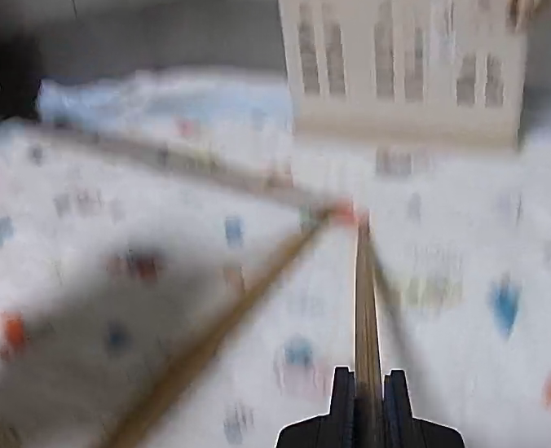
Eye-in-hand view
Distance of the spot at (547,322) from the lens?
8.7 in

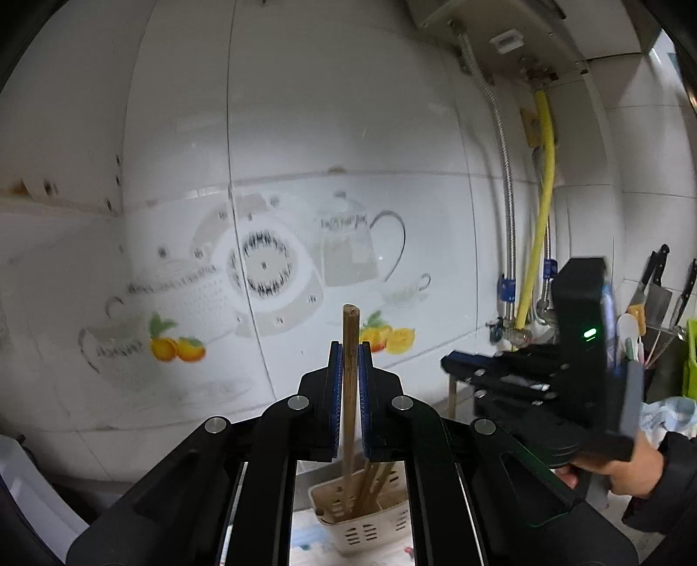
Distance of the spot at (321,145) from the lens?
10.6 in

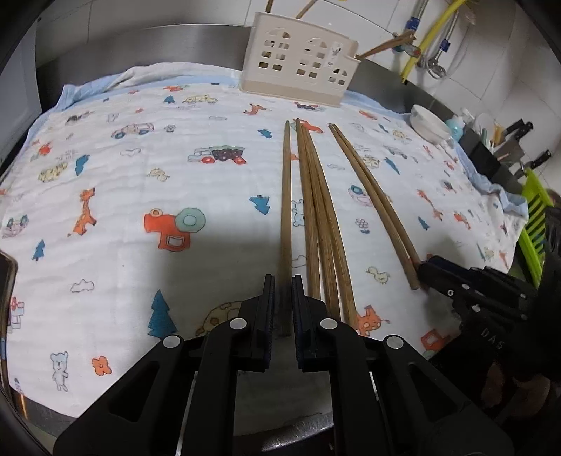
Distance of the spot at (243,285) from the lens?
4.9 in

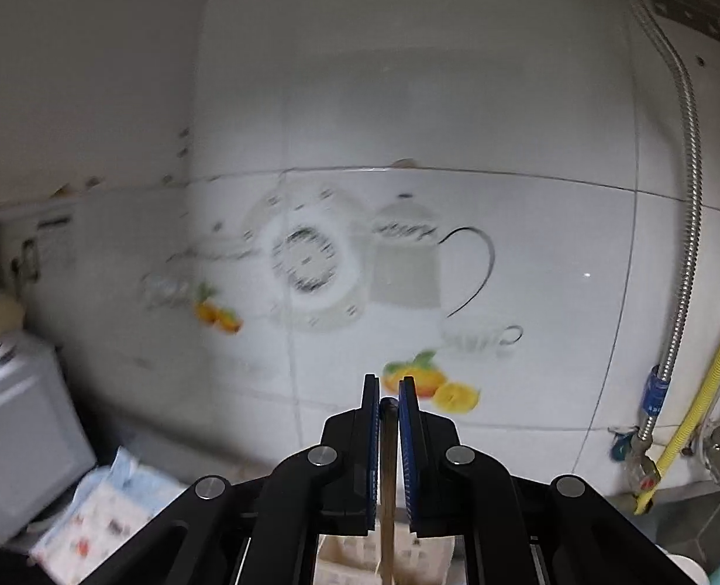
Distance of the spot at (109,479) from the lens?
18.3 in

